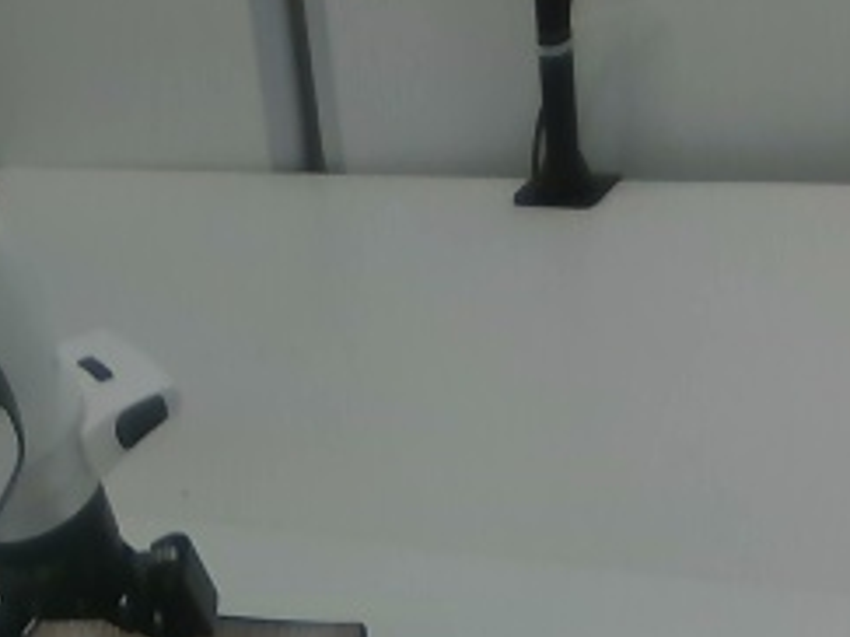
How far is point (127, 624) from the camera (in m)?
1.12
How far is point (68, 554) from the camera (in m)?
1.06
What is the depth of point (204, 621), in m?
1.12
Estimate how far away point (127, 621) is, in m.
1.12
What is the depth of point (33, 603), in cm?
111.7
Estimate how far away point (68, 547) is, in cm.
106.0
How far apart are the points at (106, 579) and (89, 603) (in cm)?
1.6
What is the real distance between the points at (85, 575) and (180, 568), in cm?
5.2
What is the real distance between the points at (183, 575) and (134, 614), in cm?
4.0
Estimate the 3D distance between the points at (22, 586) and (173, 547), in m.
0.08
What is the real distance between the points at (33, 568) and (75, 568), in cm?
2.2
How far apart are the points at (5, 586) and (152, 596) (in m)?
0.09
